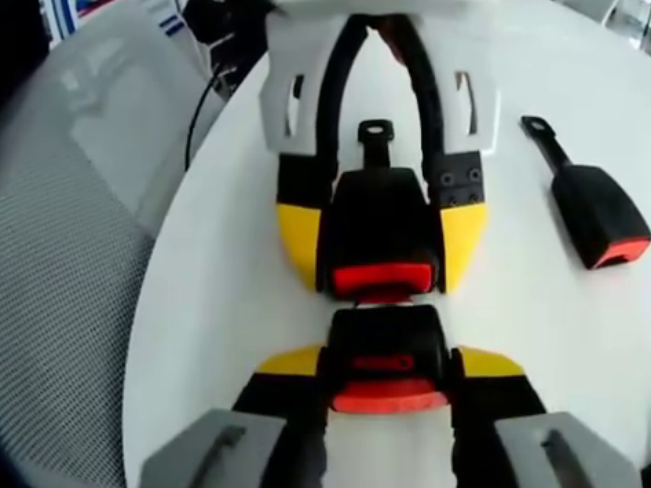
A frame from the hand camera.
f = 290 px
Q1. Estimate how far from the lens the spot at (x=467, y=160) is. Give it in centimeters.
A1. 10.6 cm.

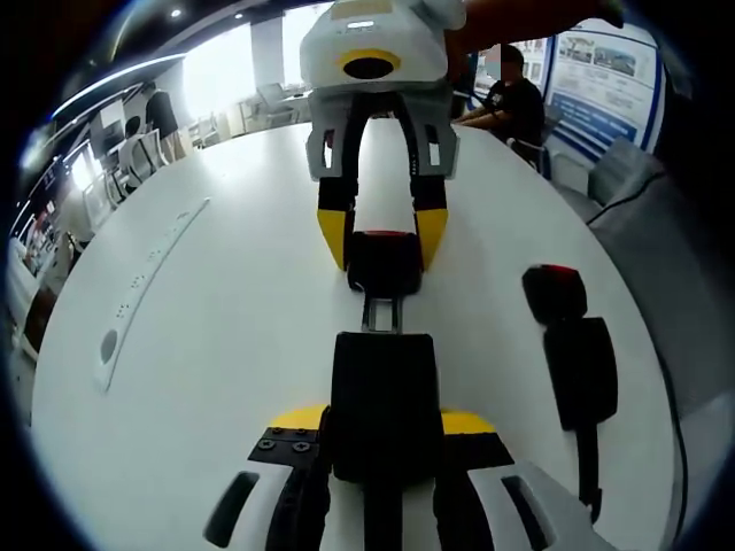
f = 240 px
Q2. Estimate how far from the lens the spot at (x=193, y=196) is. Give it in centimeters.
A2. 30.7 cm.

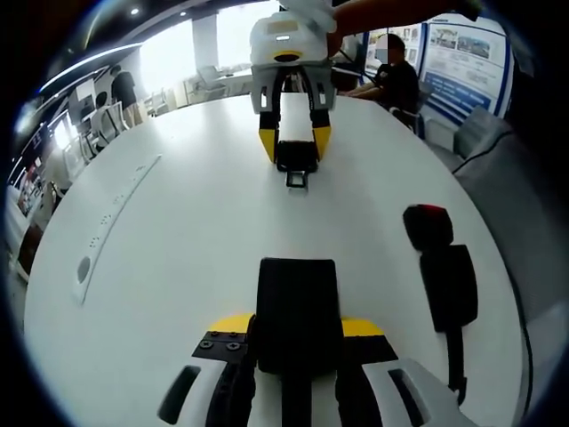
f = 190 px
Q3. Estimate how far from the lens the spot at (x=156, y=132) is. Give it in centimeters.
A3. 39.9 cm.

